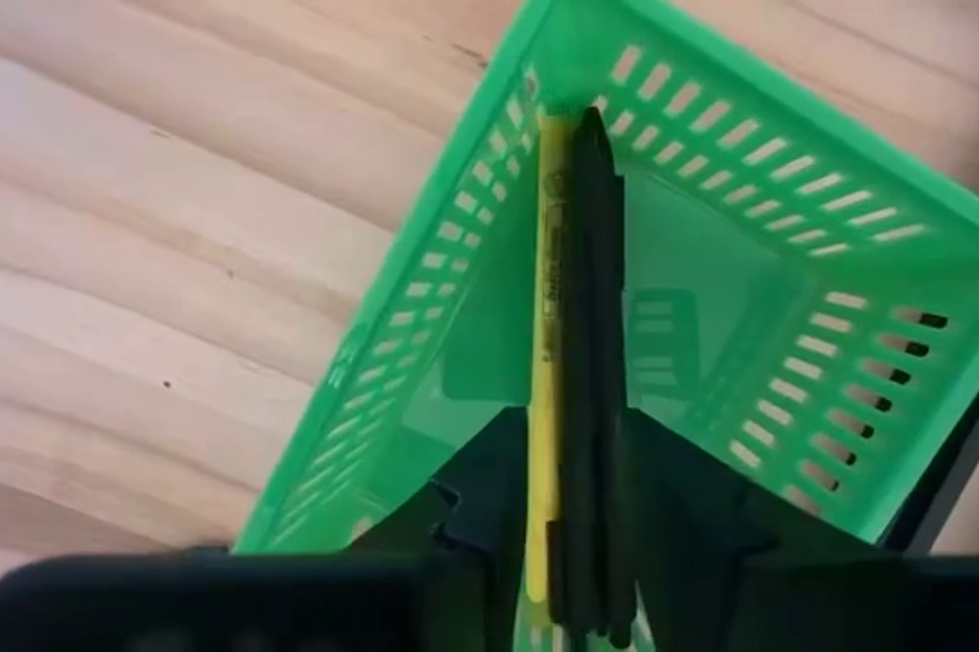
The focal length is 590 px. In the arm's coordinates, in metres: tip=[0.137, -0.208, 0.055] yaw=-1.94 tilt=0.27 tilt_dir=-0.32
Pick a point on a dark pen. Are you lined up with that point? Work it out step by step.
Dark pen: at (595, 326)
Spot straight below the gripper: (566, 399)
Error right in the image ~ 0.007 m
Error up in the image ~ 0.016 m
Image right, in the arm's axes = (cos(yaw), sin(yaw)) = (cos(-1.94), sin(-1.94)) = (-0.361, -0.933)
Image up, in the arm's axes = (-sin(yaw), cos(yaw)) = (0.933, -0.361)
Move = error right * image right + error up * image up = 0.007 * (-0.361, -0.933) + 0.016 * (0.933, -0.361) = (0.012, -0.012) m
Goal = tip + move = (0.137, -0.208) + (0.012, -0.012) = (0.149, -0.220) m
Distance to move = sqrt(0.012**2 + (-0.012)**2) = 0.017 m
Lined up (within 0.02 m)? 0.017 < 0.02, so yes
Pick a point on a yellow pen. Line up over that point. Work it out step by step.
Yellow pen: at (544, 326)
Spot straight below the gripper: (566, 399)
Error right in the image ~ -0.005 m
Error up in the image ~ 0.016 m
Image right, in the arm's axes = (cos(yaw), sin(yaw)) = (cos(-1.94), sin(-1.94)) = (-0.361, -0.933)
Image up, in the arm's axes = (-sin(yaw), cos(yaw)) = (0.933, -0.361)
Move = error right * image right + error up * image up = -0.005 * (-0.361, -0.933) + 0.016 * (0.933, -0.361) = (0.017, -0.001) m
Goal = tip + move = (0.137, -0.208) + (0.017, -0.001) = (0.154, -0.209) m
Distance to move = sqrt(0.017**2 + (-0.001)**2) = 0.017 m
Lined up before moving (within 0.02 m)? 0.017 < 0.02, so yes
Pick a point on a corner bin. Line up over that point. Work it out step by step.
Corner bin: at (961, 234)
Spot straight below the gripper: (566, 399)
Error right in the image ~ 0.079 m
Error up in the image ~ 0.037 m
Image right, in the arm's axes = (cos(yaw), sin(yaw)) = (cos(-1.94), sin(-1.94)) = (-0.361, -0.933)
Image up, in the arm's axes = (-sin(yaw), cos(yaw)) = (0.933, -0.361)
Move = error right * image right + error up * image up = 0.079 * (-0.361, -0.933) + 0.037 * (0.933, -0.361) = (0.006, -0.087) m
Goal = tip + move = (0.137, -0.208) + (0.006, -0.087) = (0.143, -0.295) m
Distance to move = sqrt(0.006**2 + (-0.087)**2) = 0.087 m
Lined up before moving (within 0.02 m)? 0.087 >= 0.02, so no
